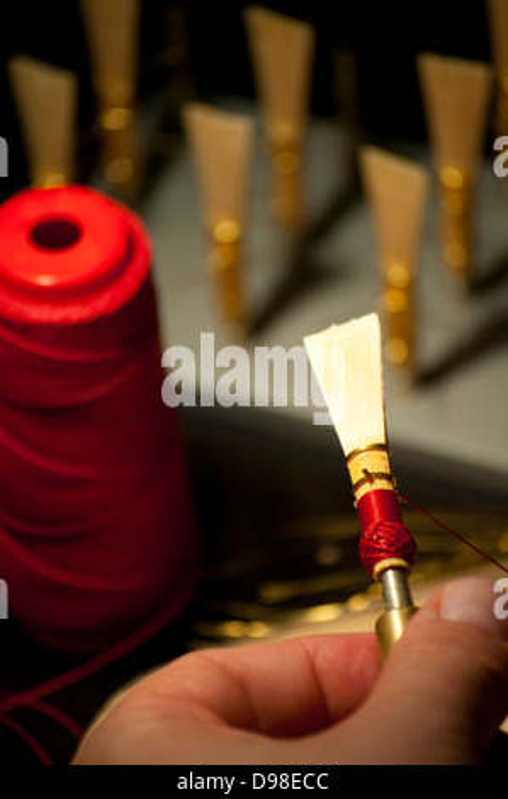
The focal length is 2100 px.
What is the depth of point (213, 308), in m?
0.531
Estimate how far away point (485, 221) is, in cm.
54.6
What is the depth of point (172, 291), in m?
0.538
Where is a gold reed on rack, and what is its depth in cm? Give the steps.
Location: (396, 247)
Endpoints: (391, 153), (405, 381)
Apparent size = sqrt((405 - 391)**2 + (381 - 153)**2) = 228 px
Actual size ~ 5.3 cm
Distance = focal length * actual size / apparent size = 2100 * 5.3 / 228 = 48.8 cm
